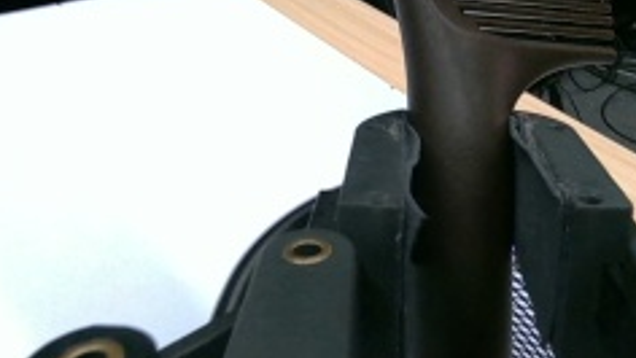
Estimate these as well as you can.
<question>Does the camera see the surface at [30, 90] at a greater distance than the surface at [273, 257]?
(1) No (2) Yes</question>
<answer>2</answer>
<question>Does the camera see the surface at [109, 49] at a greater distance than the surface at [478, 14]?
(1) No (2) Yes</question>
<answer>2</answer>
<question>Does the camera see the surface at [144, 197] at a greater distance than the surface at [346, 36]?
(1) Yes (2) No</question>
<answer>2</answer>
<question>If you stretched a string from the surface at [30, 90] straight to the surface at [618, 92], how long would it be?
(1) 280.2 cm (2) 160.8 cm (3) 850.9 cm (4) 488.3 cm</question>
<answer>2</answer>
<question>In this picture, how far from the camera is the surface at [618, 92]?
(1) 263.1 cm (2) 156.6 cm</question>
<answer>2</answer>
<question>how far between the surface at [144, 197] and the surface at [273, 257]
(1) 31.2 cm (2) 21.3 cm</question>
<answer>2</answer>
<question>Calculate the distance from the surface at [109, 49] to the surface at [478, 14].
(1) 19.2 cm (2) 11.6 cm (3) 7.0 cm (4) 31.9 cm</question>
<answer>4</answer>
